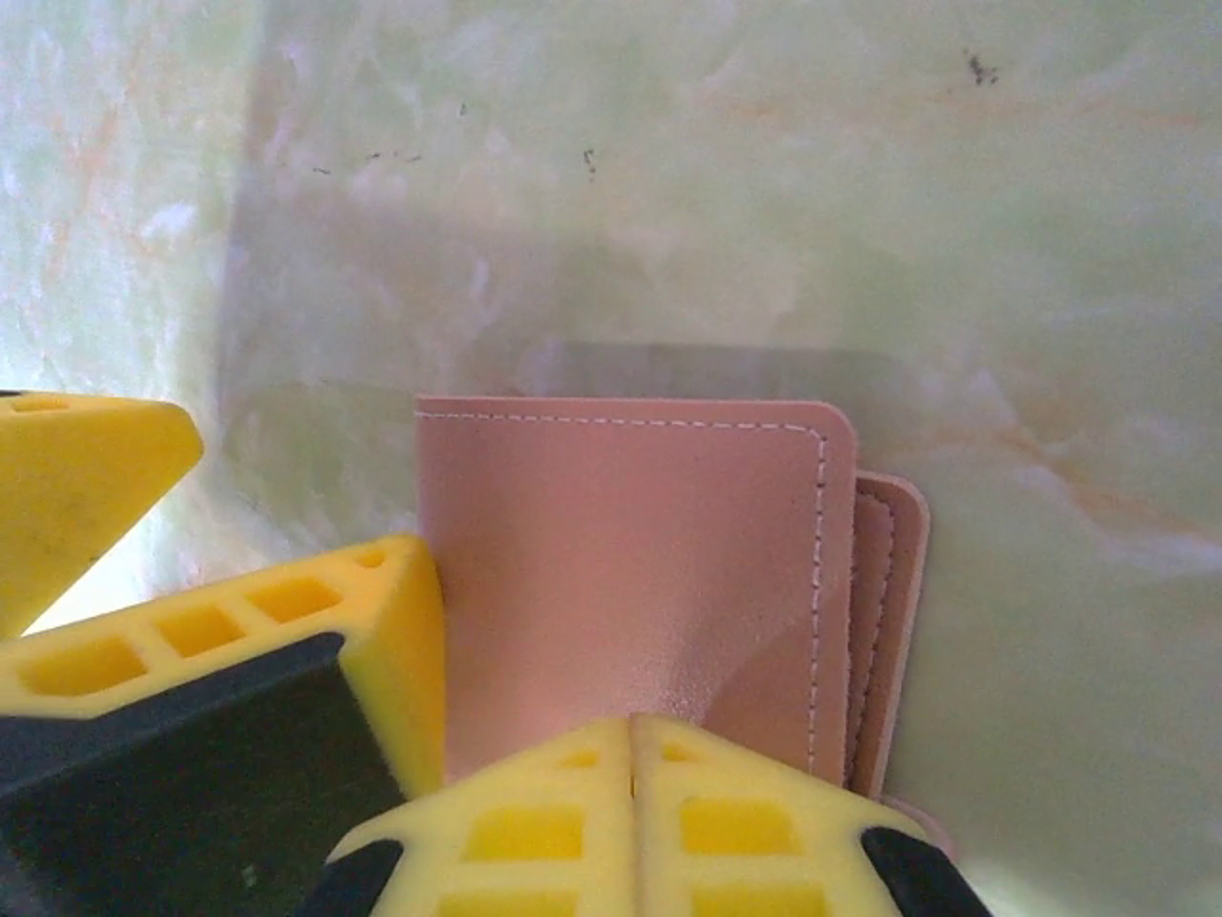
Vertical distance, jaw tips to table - 0.8 inches.
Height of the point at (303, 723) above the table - 2.0 inches.
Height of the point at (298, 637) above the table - 1.8 inches.
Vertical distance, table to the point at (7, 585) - 1.7 inches.
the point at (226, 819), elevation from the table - 2.3 inches.
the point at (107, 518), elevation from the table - 1.0 inches.
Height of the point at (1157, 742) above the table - 0.0 inches.
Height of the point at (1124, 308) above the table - 0.0 inches.
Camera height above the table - 3.6 inches.
